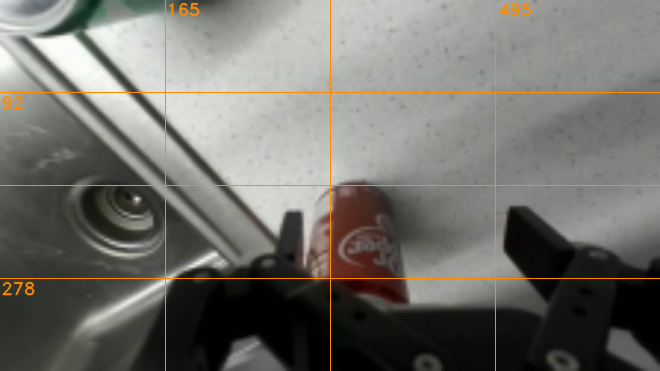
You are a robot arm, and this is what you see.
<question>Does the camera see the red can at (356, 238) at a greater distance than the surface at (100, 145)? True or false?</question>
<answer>False</answer>
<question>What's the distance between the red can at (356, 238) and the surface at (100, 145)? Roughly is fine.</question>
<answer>Roughly 33 cm</answer>
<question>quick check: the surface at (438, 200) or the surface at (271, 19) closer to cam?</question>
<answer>The surface at (271, 19)</answer>
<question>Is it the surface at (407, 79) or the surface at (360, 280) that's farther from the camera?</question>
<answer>The surface at (407, 79)</answer>
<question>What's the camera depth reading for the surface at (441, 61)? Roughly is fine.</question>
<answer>Roughly 22 cm</answer>
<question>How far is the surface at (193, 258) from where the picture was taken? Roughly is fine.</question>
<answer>Roughly 45 cm</answer>
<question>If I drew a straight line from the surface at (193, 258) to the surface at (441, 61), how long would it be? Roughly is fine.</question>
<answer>Roughly 37 cm</answer>
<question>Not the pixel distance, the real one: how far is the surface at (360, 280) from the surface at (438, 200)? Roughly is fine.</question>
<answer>Roughly 11 cm</answer>
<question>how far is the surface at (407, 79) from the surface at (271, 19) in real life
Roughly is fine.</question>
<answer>Roughly 8 cm</answer>
